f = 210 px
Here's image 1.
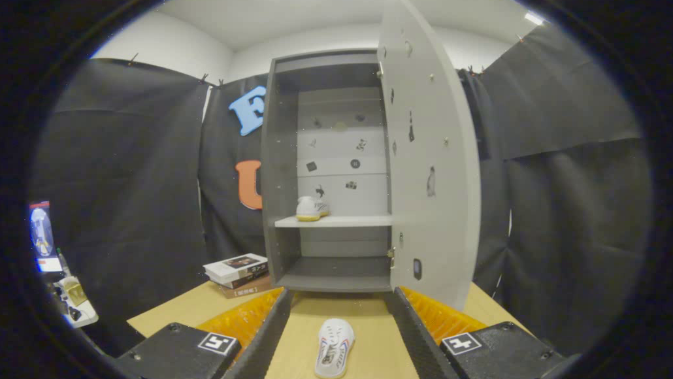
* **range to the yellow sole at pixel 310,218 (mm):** 560
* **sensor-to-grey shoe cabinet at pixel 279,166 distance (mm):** 665
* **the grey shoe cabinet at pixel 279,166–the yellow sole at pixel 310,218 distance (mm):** 231
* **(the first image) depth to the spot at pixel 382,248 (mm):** 771
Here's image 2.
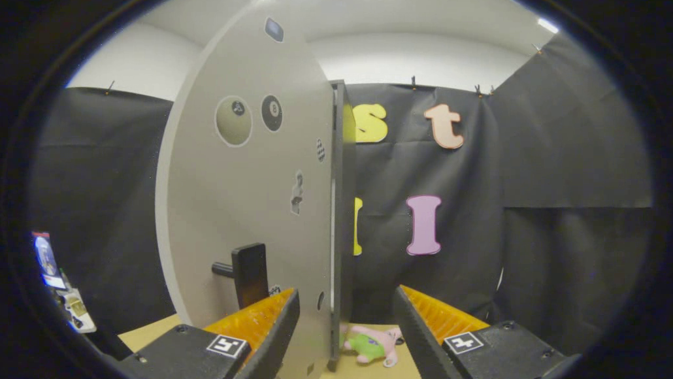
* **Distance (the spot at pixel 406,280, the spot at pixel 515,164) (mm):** 815
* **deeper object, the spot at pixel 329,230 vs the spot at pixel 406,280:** spot at pixel 406,280
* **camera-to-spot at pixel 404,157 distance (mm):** 958
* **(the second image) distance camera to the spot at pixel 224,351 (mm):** 55
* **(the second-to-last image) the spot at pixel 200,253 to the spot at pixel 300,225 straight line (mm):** 881
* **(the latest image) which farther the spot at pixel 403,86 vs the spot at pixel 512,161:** spot at pixel 403,86
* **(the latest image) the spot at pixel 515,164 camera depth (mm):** 706
